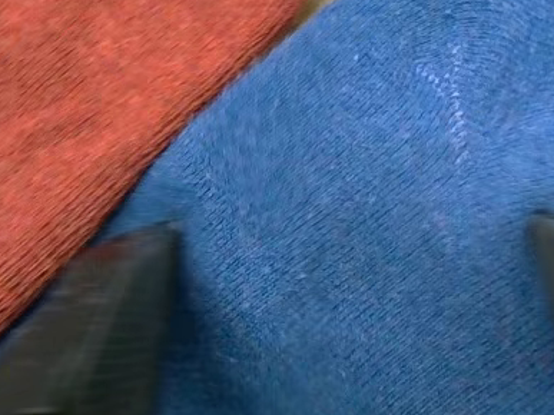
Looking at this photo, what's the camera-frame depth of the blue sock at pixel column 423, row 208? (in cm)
About 9.9 cm.
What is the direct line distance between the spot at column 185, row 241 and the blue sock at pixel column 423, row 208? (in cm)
I get 4.3 cm.
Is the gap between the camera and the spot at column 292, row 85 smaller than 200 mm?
yes
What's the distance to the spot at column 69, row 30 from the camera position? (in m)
It's roughly 0.115 m from the lens.
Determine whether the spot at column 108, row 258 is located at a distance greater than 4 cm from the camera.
yes
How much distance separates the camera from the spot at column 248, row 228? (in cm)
10.1 cm, roughly.
